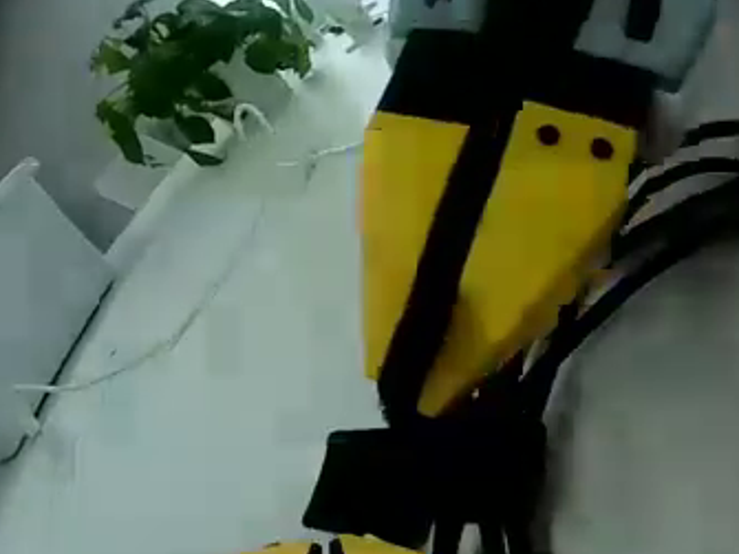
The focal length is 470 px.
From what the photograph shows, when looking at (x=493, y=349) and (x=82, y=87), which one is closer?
(x=493, y=349)

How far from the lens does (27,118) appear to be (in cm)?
256.5

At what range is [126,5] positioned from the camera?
79.82 inches

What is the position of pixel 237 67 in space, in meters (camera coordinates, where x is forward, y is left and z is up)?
(0.700, 0.212, 0.354)

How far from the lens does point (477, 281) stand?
0.072 metres

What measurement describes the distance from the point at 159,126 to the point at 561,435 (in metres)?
0.841

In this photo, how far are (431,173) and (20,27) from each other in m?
3.450

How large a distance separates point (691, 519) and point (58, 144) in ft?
11.907

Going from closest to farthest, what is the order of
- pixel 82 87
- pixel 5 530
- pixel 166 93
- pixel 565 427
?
pixel 565 427
pixel 5 530
pixel 166 93
pixel 82 87

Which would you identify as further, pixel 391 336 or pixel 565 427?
pixel 565 427

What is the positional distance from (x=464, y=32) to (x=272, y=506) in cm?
15.8

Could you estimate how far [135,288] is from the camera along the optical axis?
526mm

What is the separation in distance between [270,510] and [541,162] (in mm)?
144

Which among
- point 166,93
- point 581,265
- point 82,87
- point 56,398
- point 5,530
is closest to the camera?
point 581,265

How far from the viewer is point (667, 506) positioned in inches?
3.09

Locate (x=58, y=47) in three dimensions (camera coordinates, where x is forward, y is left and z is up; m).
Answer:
(2.204, 1.914, 1.520)

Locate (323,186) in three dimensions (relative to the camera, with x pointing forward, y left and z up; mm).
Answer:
(334, 33, 66)

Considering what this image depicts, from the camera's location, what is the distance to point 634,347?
0.112 m

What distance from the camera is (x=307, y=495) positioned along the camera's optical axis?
0.145 meters

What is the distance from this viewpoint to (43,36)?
2.140m

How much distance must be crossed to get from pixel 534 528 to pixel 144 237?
2.572 feet

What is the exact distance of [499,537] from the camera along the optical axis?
0.099 metres

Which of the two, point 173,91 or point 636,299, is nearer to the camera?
point 636,299
